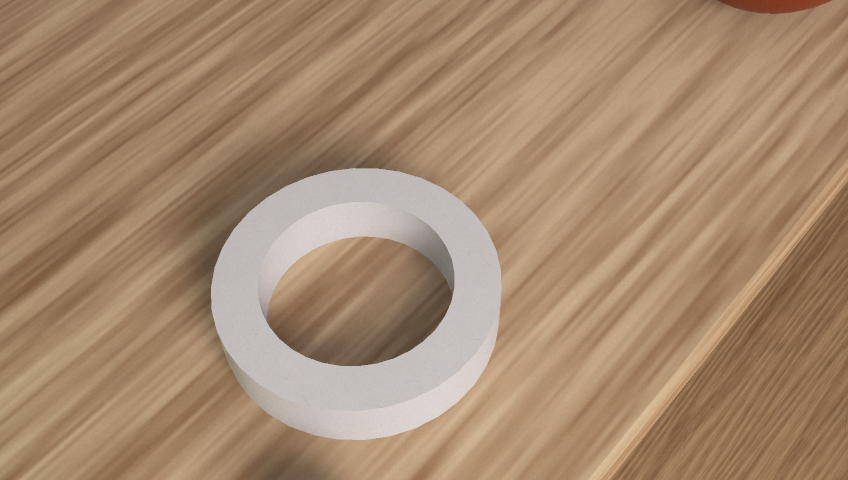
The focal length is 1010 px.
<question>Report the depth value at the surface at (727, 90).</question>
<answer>476 mm</answer>
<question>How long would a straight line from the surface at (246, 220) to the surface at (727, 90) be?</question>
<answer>235 mm</answer>
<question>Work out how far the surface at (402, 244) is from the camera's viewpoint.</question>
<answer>427 mm</answer>
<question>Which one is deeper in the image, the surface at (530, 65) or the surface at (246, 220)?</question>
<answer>the surface at (530, 65)</answer>
